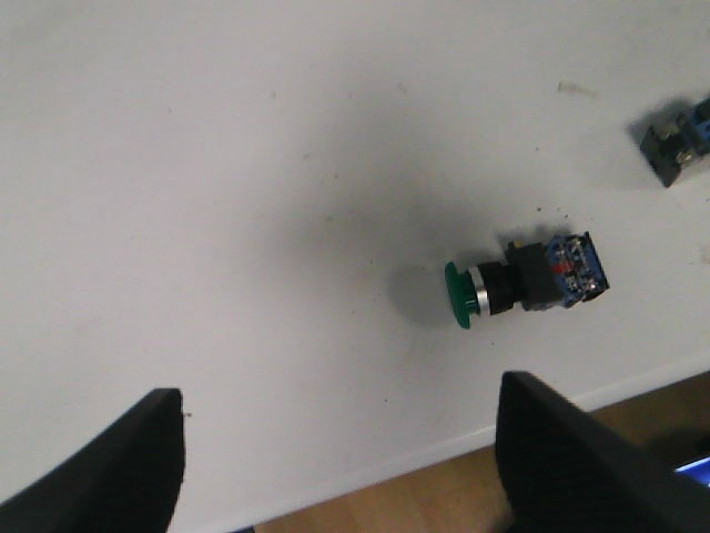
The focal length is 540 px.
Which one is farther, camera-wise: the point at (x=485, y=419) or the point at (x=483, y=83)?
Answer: The point at (x=483, y=83).
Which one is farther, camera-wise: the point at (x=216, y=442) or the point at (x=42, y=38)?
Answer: The point at (x=42, y=38).
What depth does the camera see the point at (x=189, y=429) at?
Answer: 33.1 cm.
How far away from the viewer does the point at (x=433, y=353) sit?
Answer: 31.2 cm.
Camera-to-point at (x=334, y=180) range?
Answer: 35.0 cm.
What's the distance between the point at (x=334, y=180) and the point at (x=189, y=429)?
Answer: 17.7 cm.
